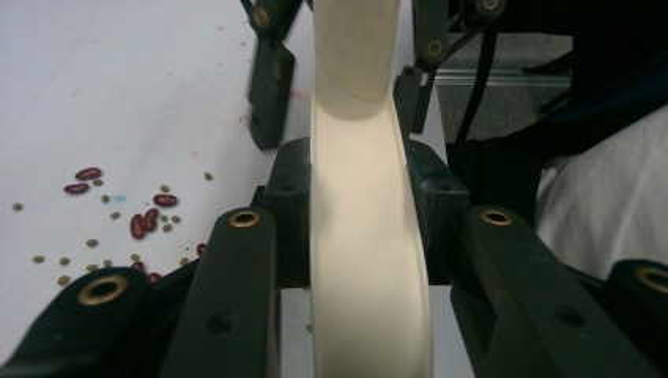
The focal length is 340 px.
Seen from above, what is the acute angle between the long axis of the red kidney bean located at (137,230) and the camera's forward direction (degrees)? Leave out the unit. 9
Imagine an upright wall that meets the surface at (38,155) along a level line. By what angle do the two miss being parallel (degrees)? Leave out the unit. 90
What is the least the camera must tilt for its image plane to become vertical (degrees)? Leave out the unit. 57
